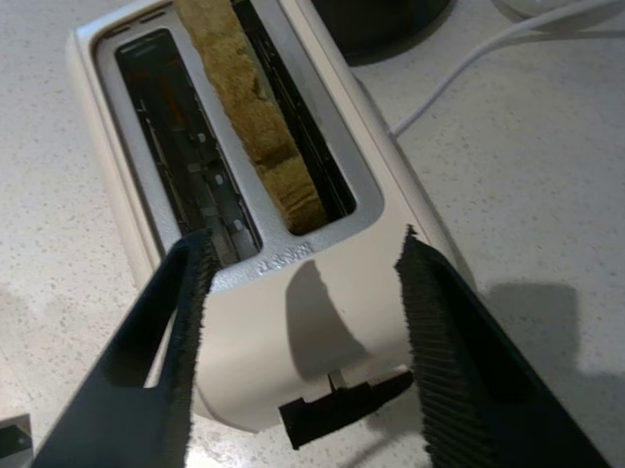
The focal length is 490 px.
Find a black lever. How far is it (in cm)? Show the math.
Pixel: (337, 411)
Edge pixels: (333, 374), (357, 420)
Span in pixels = sqrt((357 - 333)**2 + (420 - 374)**2) = 52 px
True span ~ 1.9 cm
Depth = focal length * true span / span in pixels = 490 * 1.9 / 52 = 17.9 cm
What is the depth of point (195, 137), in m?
0.209
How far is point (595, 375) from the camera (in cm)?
32.5
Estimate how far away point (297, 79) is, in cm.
19.9
